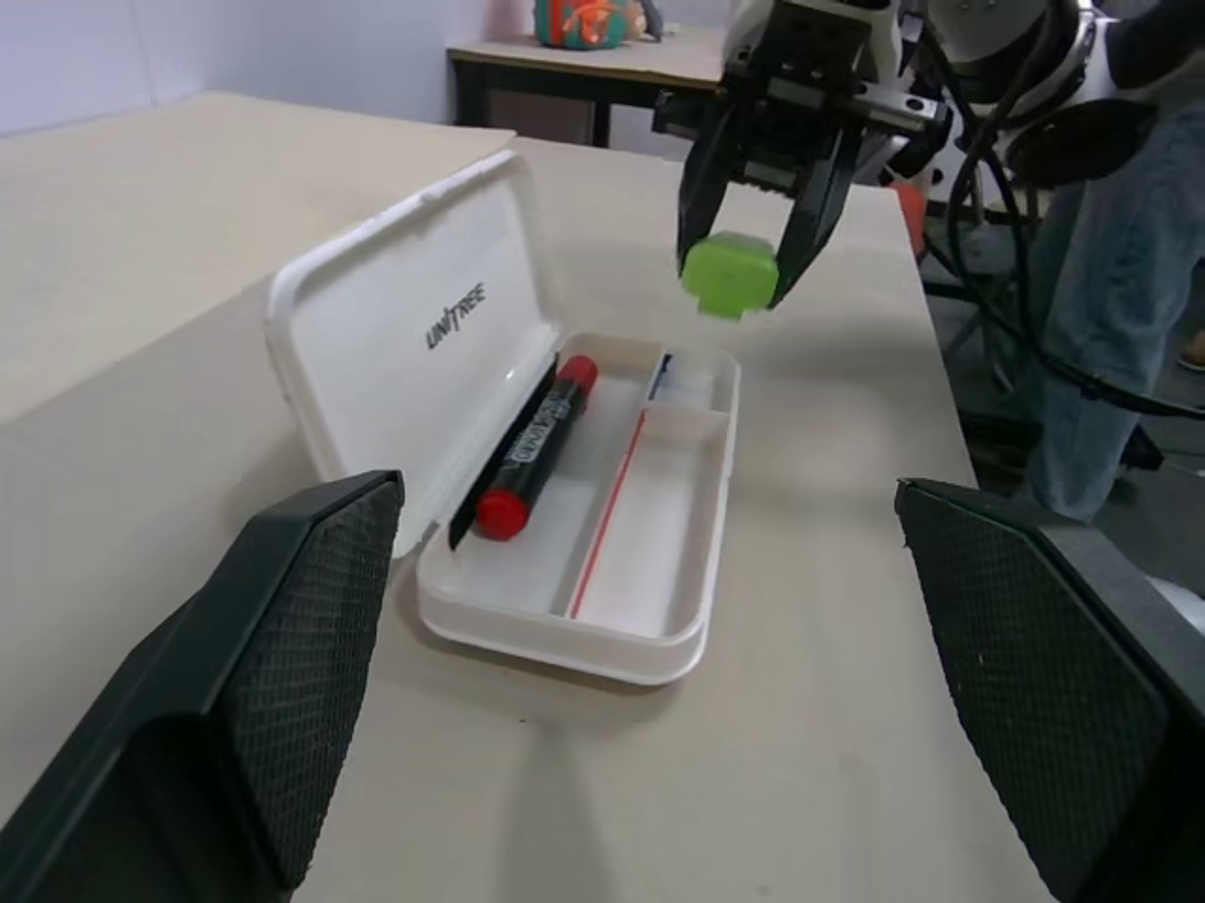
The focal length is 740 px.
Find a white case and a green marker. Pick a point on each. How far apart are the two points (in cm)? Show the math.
White case: pixel (417, 337), depth ~ 22.7 cm
Green marker: pixel (729, 271), depth ~ 24.3 cm
Difference in the image plane ~ 10.2 cm
Depth difference = 24.3 - 22.7 = 1.6 cm
Straight-line distance = sqrt(difference in the image plane**2 + depth difference**2) = sqrt(10.2**2 + 1.6**2) = 10.3 cm
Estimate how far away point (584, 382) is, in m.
0.309
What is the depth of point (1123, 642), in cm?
6.1
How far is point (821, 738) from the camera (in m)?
0.203
